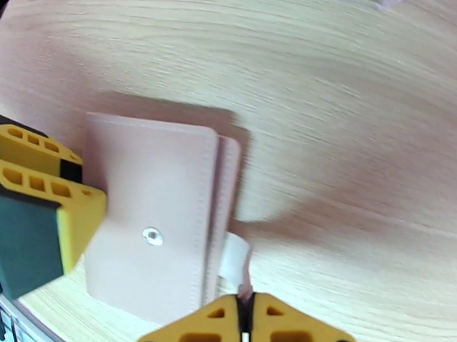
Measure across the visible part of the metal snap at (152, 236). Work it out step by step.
Actual size ≈ 1.0 cm
Opposite edges: (145, 229), (161, 245)
Apparent size = √((161 − 145)² + (245 − 229)²) = 23 px
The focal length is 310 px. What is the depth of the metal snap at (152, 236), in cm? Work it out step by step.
Depth = focal length × actual size ÷ apparent size = 310 × 1.0 ÷ 23 = 13.5 cm
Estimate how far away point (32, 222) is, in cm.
8.8
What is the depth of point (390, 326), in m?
0.127
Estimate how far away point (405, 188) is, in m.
0.120
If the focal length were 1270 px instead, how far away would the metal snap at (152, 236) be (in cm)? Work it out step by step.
Depth = focal length × actual size ÷ apparent size = 1270 × 1.0 ÷ 23 = 55.2 cm
